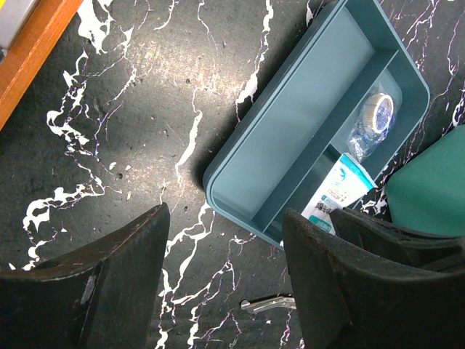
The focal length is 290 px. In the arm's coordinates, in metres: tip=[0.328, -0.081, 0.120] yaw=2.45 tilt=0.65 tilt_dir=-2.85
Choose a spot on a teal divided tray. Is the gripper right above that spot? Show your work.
Teal divided tray: at (270, 167)
Going straight down, the gripper lands at: (178, 161)
Offset right in the picture ≈ 0.088 m
Offset up in the picture ≈ -0.015 m
Picture right, in the arm's axes = (cos(yaw), sin(yaw)) = (cos(2.45), sin(2.45)) = (-0.770, 0.638)
Picture up, in the arm's axes = (-sin(yaw), cos(yaw)) = (-0.638, -0.770)
Move = offset right × picture right + offset up × picture up = 0.088 × (-0.770, 0.638) + (-0.015) × (-0.638, -0.770) = (-0.058, 0.068) m
Goal = tip + move = (0.328, -0.081) + (-0.058, 0.068) = (0.270, -0.013) m
Length of the move = √((-0.058)² + 0.068²) = 0.089 m
Lined up (within 0.02 m)? 0.089 ≥ 0.02, so no
